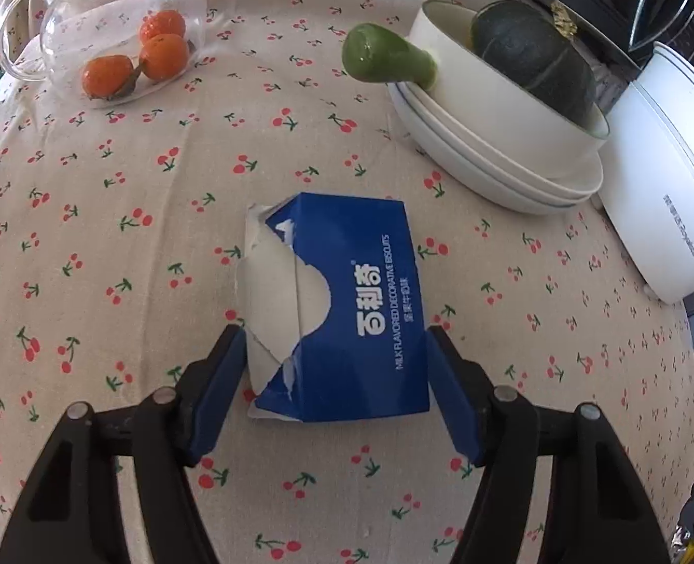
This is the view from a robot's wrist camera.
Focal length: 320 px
<question>How much extra depth does the spot at <186, 1> have over the spot at <536, 400>, in centimeters?</question>
<answer>Approx. 3.0 cm.</answer>
<question>Is the spot at <260, 204> nearer to the camera than the spot at <197, 339>, or the other way round?</question>
<answer>The spot at <197, 339>.</answer>
<question>which is deeper the spot at <262, 212> or the spot at <240, 46></question>
<answer>The spot at <240, 46>.</answer>
<question>What's the distance to the spot at <491, 340> from the camera position, in centimeters?</question>
<answer>Approx. 14.7 cm.</answer>
